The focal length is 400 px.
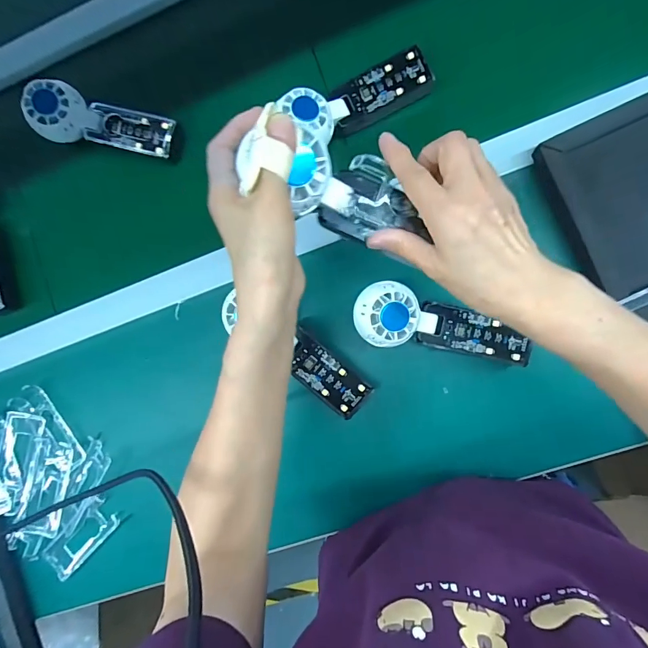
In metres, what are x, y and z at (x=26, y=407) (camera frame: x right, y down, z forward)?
(-0.360, 0.101, 0.485)

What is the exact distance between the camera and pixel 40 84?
0.433 m

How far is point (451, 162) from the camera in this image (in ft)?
0.835

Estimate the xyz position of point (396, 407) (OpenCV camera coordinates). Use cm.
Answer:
(8.0, 9.3, 44.3)

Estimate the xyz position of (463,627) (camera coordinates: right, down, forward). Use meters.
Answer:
(0.060, 0.130, 0.172)

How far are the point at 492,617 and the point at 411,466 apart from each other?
10.24 inches

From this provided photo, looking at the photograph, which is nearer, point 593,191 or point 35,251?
point 593,191

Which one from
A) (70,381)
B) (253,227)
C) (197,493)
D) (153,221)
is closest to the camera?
(253,227)

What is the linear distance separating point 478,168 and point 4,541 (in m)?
0.630

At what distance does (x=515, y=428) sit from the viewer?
419 millimetres

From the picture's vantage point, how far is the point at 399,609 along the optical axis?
0.182 metres

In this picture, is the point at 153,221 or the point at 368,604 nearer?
the point at 368,604

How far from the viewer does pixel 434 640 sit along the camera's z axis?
0.166m

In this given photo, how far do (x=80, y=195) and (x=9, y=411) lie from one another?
298mm

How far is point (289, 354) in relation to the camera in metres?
0.279

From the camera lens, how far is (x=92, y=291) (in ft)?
1.843

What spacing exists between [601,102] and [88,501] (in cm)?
71.0

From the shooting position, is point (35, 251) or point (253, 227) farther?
point (35, 251)

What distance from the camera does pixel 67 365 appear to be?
48.5cm

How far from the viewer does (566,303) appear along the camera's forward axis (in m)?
0.241

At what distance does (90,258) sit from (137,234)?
0.085 m

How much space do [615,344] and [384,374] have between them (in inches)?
9.45

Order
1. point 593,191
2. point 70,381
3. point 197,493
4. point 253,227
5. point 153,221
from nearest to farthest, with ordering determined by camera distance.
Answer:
point 253,227 → point 197,493 → point 593,191 → point 70,381 → point 153,221
